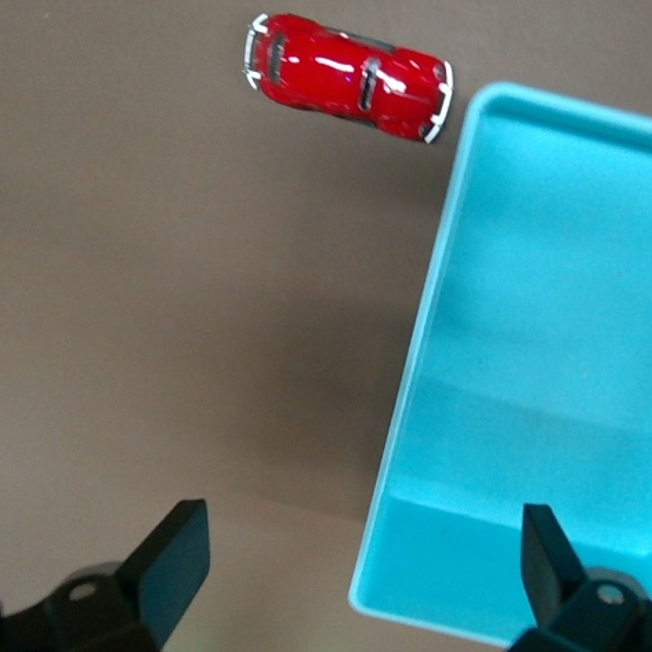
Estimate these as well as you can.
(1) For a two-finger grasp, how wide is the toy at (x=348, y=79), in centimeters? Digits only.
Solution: 4.2
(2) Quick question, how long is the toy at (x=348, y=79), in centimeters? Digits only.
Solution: 12.0
